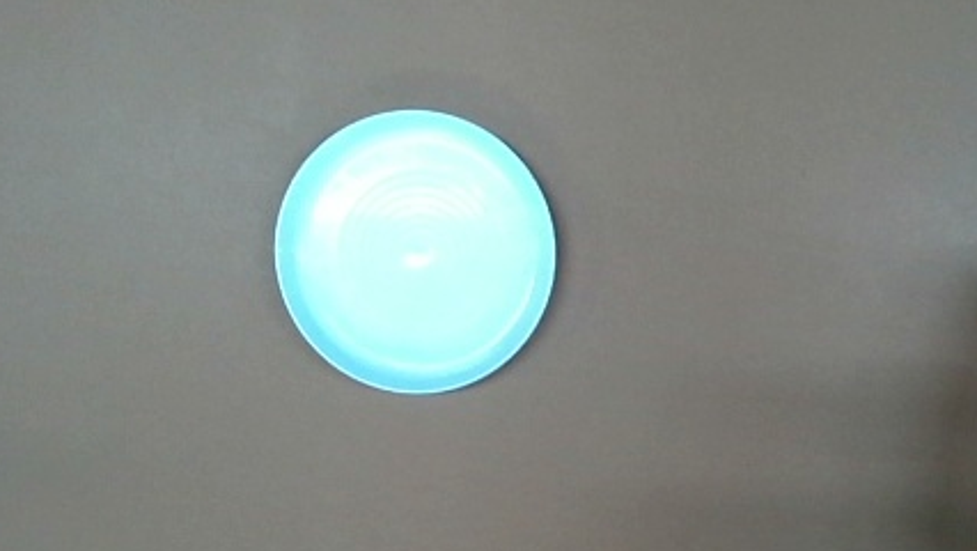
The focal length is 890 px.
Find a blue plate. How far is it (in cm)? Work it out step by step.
Location: (416, 233)
Edge pixels: (415, 111), (415, 393)
Apparent span = 393 − 111 = 282 px
Physical span ≈ 18.4 cm
Distance = focal length × physical span / apparent span = 890 × 18.4 / 282 = 58.1 cm
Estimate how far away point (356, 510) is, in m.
0.623
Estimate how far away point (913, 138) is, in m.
0.593
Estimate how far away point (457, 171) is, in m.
0.586
